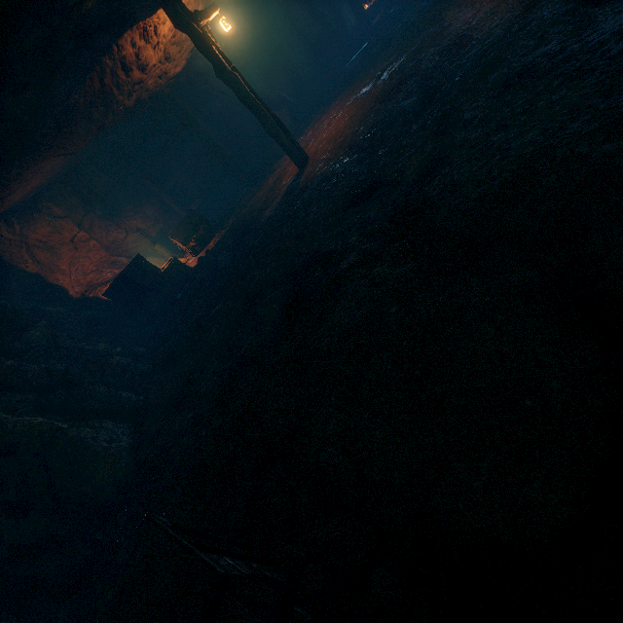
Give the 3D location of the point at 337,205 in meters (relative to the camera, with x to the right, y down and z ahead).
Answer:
(0.47, -1.93, 5.69)

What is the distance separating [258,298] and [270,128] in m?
5.68

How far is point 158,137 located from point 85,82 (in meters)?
8.19

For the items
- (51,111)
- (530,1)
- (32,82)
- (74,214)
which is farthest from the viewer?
(74,214)

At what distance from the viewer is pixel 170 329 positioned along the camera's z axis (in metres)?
8.85

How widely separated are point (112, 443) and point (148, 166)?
13445mm

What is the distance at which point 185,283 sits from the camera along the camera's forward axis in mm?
11219

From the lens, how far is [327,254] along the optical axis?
15.7 feet

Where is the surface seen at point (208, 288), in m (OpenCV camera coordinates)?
(-2.71, -0.60, 8.21)

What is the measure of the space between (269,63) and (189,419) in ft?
53.0

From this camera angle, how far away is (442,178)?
3.87 metres

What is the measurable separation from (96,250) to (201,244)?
15.3 ft

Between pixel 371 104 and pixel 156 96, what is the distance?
753cm

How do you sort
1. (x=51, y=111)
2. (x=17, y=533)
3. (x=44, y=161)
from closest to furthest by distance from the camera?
(x=17, y=533), (x=51, y=111), (x=44, y=161)

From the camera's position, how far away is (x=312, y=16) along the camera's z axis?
574 inches

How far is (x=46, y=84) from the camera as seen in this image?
533 centimetres

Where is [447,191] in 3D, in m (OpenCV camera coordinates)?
(1.59, -1.41, 3.64)

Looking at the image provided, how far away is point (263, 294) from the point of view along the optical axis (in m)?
5.61

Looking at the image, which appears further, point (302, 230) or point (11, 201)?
point (11, 201)

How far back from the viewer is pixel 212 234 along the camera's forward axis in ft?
42.1

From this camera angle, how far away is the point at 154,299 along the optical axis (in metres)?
10.8

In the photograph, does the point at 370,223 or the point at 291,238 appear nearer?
the point at 370,223

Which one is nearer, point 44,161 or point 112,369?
point 112,369
